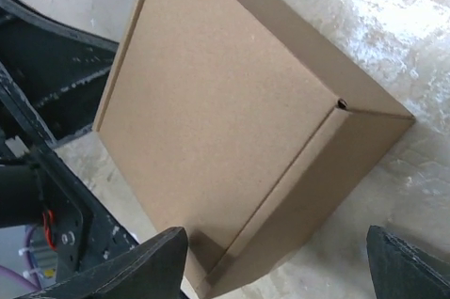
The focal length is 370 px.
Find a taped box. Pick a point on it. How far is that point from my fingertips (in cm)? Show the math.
Where the fingertips would meet: pixel (275, 235), depth ~ 14.9 cm
Taped box: pixel (240, 126), depth ~ 12.7 cm
Ahead = object depth - fingertip depth = 12.7 - 14.9 = -2.2 cm
Right of the fingertips ~ -1.2 cm
Down from the fingertips ~ -4.0 cm
Distance = sqrt(ahead**2 + right**2 + down**2) = sqrt((-2.2)**2 + (-1.2)**2 + (-4.0)**2) = 4.7 cm
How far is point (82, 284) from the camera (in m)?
0.087
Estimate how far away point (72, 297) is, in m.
0.077
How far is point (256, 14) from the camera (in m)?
0.126
